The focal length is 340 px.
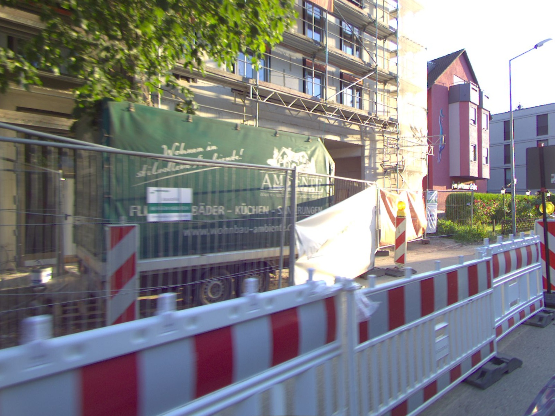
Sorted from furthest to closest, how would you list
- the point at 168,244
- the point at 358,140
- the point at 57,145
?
the point at 358,140 > the point at 168,244 > the point at 57,145

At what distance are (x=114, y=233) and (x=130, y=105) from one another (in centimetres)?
149

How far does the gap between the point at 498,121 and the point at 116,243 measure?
5075 cm

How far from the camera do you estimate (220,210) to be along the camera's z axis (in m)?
4.80

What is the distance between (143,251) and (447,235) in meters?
13.2

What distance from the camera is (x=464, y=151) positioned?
25.8m

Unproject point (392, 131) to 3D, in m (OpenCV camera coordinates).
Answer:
(6.02, -3.83, 17.72)

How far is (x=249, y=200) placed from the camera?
4.96 meters

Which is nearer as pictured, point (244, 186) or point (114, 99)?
point (114, 99)

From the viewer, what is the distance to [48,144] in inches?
103

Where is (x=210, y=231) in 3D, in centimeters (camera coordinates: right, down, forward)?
(-91, 30, 472)

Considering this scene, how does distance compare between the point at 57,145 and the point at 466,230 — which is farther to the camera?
the point at 466,230

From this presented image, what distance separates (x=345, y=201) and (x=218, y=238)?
2290 millimetres

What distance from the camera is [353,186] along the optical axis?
17.9 meters

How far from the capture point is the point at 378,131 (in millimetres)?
16462

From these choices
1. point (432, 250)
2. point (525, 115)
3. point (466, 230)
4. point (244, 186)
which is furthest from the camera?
point (525, 115)

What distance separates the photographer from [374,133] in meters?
16.2

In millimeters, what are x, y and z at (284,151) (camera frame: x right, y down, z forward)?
(110, -864, 5475)

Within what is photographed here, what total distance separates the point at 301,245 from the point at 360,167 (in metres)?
13.9

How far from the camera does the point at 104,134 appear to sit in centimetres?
392

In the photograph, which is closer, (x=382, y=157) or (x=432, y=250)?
(x=432, y=250)

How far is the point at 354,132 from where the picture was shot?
50.3 feet

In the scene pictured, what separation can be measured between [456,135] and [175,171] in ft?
88.2
